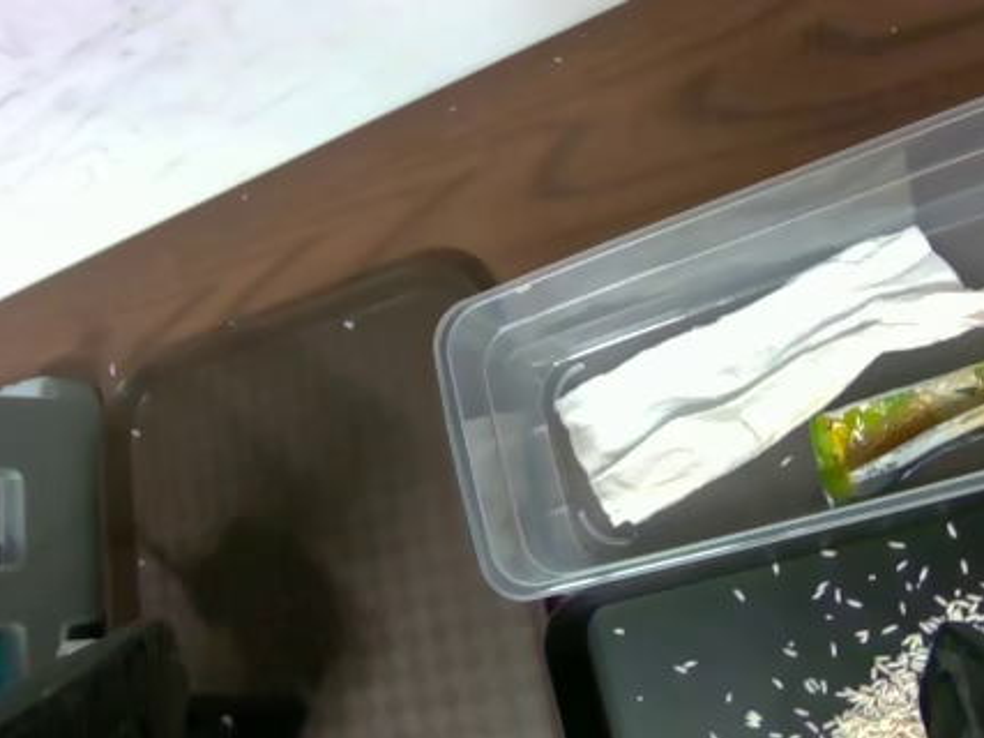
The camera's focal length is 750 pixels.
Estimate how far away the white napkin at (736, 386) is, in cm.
35.3
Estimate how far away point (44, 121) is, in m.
0.432
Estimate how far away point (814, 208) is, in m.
0.339
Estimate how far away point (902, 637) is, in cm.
33.9
